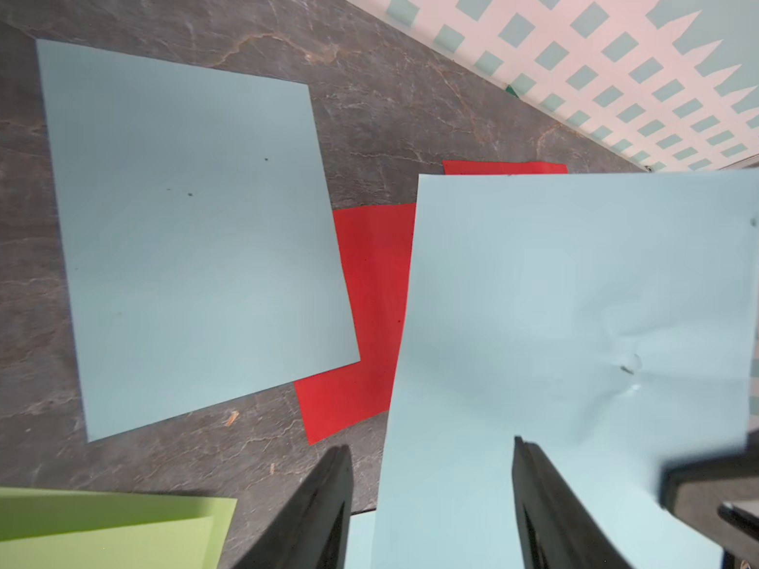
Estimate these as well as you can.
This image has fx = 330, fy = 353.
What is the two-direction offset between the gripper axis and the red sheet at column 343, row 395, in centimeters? To center the red sheet at column 343, row 395 on the tool axis, the gripper moves 6.0 centimeters left and 8.5 centimeters down.
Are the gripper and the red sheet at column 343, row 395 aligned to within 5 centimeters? No.
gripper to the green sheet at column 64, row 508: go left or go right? Relative to the gripper, the green sheet at column 64, row 508 is on the left.
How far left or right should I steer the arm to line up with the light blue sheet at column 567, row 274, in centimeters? The lateral shift required before the jaws line up with the light blue sheet at column 567, row 274 is 5.8 centimeters right.
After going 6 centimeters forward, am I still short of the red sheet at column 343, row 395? Yes.
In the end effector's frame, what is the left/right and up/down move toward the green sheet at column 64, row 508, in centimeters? To center the green sheet at column 64, row 508 on the tool axis, the gripper moves 17.6 centimeters left and 7.5 centimeters down.
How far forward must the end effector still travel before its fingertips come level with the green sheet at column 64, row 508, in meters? The fingertips would come level with the green sheet at column 64, row 508 after a forward move of 0.032 meters.
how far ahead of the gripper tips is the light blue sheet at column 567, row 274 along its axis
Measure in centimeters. Looking down the gripper's axis, the fingertips are behind the light blue sheet at column 567, row 274 by 6.1 centimeters.
